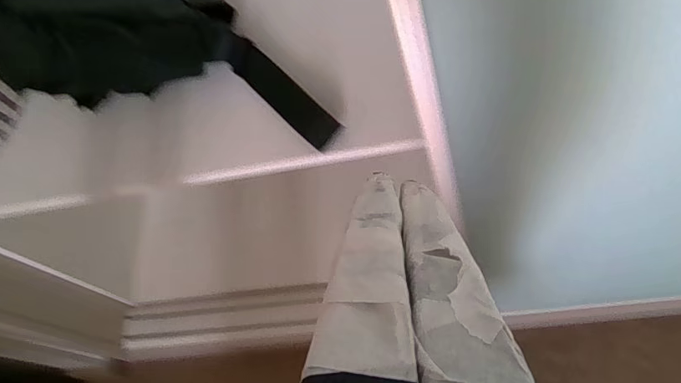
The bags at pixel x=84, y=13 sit twenty-three inches from the camera.
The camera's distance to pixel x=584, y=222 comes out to twenty-five inches.
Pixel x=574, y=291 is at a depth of thirty-four inches.
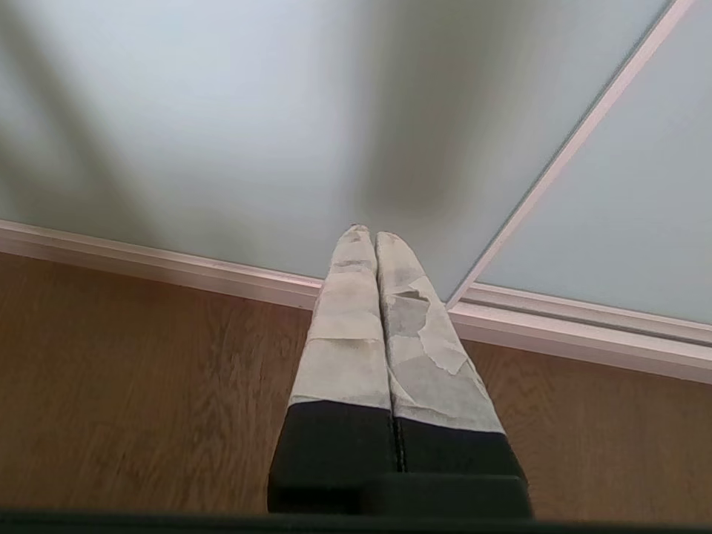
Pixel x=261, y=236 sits twenty-six inches from the camera.
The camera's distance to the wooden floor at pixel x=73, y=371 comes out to twenty-eight inches.
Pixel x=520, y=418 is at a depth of thirty-two inches.
